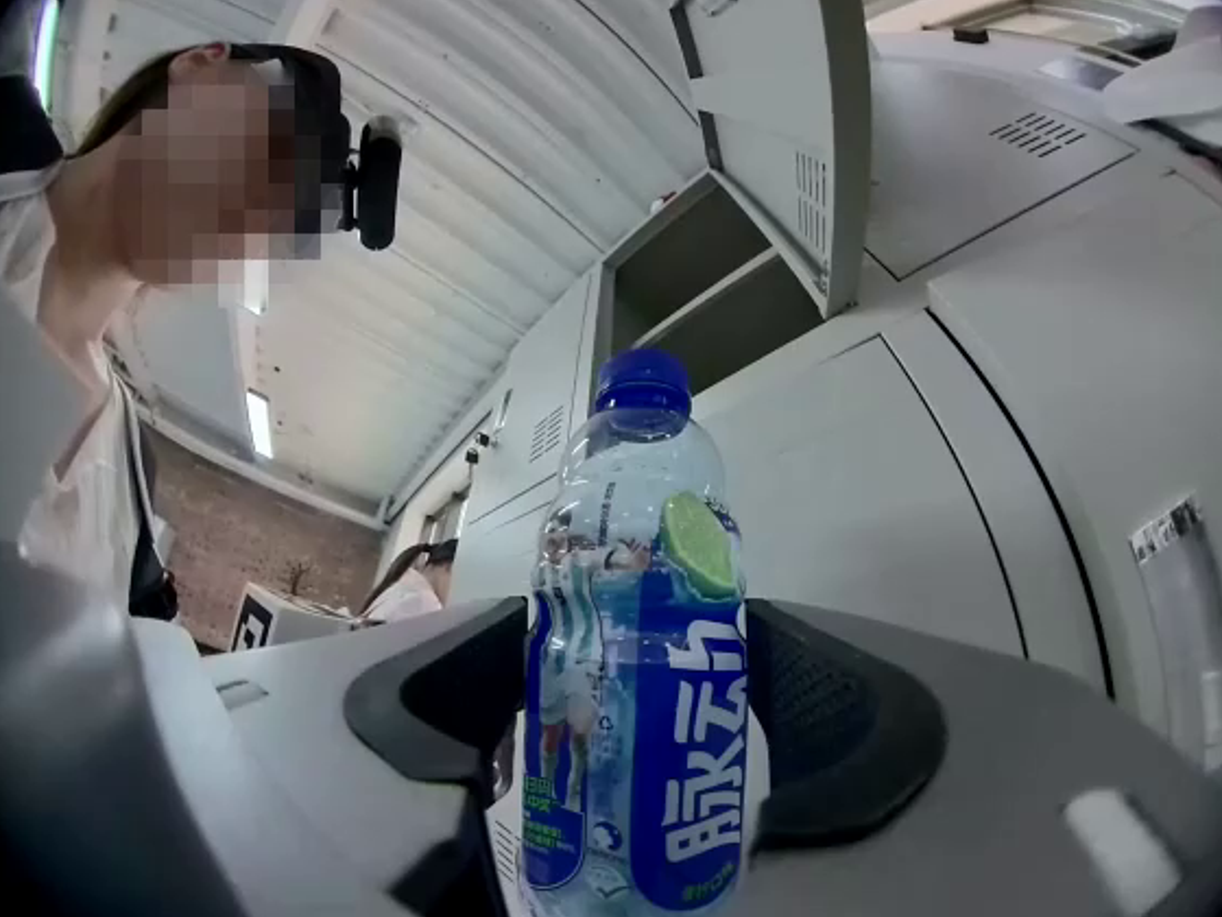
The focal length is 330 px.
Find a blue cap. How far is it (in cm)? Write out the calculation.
Pixel: (638, 378)
Edge pixels: (598, 378), (687, 382)
Apparent span = sqrt((687 - 598)^2 + (382 - 378)^2) = 89 px
True span ≈ 3.1 cm
Depth = focal length * true span / apparent span = 330 * 3.1 / 89 = 11.5 cm
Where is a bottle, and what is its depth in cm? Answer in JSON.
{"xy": [638, 651], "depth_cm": 6.7}
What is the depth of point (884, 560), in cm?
11.4
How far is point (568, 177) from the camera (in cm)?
126.8
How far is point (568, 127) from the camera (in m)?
1.093
